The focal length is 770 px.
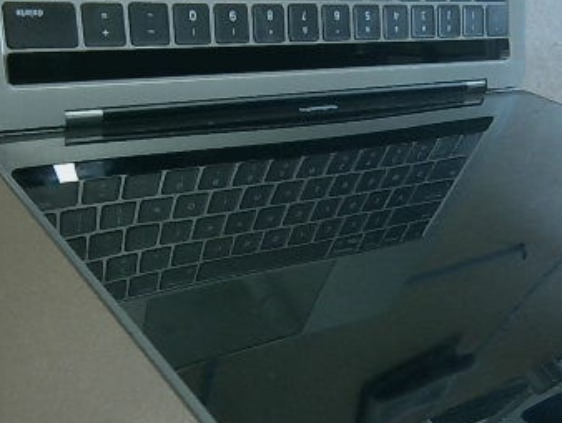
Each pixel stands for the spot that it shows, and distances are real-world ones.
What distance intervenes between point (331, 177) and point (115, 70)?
0.307ft

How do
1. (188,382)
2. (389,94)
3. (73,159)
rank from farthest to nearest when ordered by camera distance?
(389,94), (73,159), (188,382)

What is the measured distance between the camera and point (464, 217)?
0.842 feet

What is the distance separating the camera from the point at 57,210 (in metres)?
0.235

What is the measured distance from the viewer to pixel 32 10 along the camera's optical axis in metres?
0.277

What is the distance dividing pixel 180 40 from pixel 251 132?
0.047m

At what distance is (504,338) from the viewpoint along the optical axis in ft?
0.634

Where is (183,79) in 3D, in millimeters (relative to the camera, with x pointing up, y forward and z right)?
(54, 315, -40)

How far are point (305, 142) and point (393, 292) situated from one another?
121 millimetres

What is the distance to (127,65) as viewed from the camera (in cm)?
30.0

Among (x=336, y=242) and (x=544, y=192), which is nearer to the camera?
(x=336, y=242)

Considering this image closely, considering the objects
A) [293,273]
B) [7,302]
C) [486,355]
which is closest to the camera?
[486,355]

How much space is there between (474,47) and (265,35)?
13.6cm

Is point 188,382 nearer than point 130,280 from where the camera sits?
Yes

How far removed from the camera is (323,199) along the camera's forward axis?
26.1cm

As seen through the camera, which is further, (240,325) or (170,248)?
(170,248)

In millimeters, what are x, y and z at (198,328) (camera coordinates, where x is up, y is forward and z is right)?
(-28, 186, -20)

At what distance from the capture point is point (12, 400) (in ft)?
0.979

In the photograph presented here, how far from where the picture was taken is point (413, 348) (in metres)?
0.187

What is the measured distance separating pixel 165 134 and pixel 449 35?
0.177 meters

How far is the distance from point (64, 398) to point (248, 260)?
0.135 metres

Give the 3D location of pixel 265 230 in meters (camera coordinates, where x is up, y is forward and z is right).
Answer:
(-0.006, 0.236, -0.005)

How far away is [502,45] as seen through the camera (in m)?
0.427
